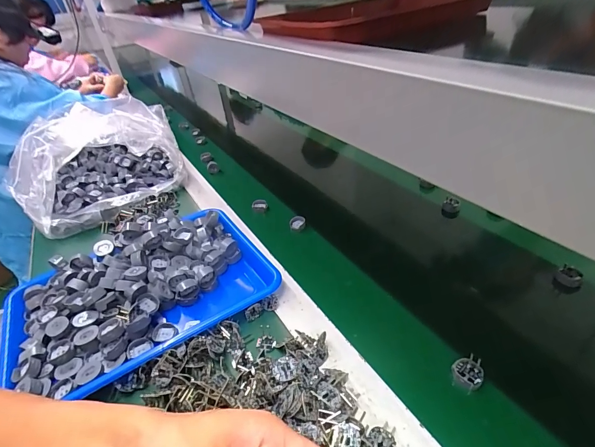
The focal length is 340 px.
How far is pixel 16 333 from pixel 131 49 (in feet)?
8.36

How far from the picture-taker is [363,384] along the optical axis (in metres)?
0.35

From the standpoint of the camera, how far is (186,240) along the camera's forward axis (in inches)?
20.42

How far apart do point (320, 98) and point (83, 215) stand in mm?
498

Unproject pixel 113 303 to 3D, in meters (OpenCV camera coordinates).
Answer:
(-0.239, 0.104, 0.441)

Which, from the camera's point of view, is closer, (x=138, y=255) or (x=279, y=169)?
(x=138, y=255)

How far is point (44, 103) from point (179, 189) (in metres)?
0.56

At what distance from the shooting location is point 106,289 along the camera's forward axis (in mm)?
447

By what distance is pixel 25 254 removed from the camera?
3.638 feet

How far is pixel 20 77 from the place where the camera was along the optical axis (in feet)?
2.93

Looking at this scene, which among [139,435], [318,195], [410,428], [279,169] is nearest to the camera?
[139,435]

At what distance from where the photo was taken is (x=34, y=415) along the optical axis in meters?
0.26

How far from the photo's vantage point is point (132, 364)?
0.38 meters

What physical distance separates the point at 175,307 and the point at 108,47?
1.27 meters

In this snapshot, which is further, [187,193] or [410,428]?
[187,193]

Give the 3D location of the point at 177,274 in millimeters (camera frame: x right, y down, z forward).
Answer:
(-165, 70, 468)

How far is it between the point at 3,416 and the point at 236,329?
0.21 m

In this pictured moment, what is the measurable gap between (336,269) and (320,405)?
0.22 m

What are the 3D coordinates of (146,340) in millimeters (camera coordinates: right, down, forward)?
(-182, 141, 409)

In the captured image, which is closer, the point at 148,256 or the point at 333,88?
the point at 333,88

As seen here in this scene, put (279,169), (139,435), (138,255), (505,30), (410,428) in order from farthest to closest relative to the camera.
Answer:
(279,169), (505,30), (138,255), (410,428), (139,435)

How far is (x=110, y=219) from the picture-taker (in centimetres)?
64.0

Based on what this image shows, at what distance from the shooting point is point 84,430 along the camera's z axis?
23.9 cm
